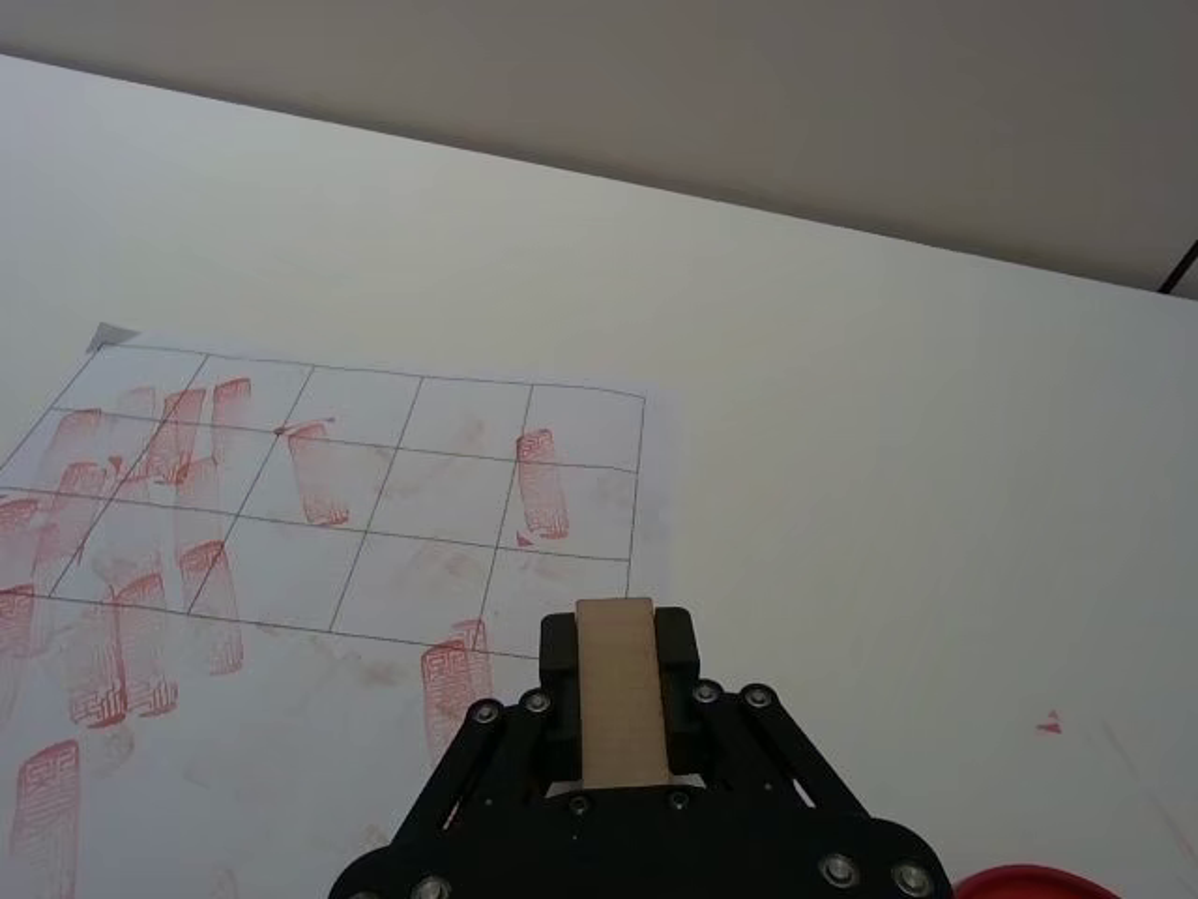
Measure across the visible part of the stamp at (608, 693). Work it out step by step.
Real size ≈ 1.8 cm
Endpoints: (578, 695), (661, 691)
Size in the image = √((661 − 578)² + (695 − 691)²) = 83 px
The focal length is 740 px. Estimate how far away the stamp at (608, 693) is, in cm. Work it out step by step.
Depth = focal length × real size ÷ size in the image = 740 × 1.8 ÷ 83 = 16.0 cm
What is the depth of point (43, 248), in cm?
28.2
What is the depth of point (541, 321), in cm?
27.6
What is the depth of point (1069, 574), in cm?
22.5
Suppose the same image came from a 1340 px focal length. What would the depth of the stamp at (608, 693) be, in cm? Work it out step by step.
Depth = focal length × real size ÷ size in the image = 1340 × 1.8 ÷ 83 = 29.1 cm
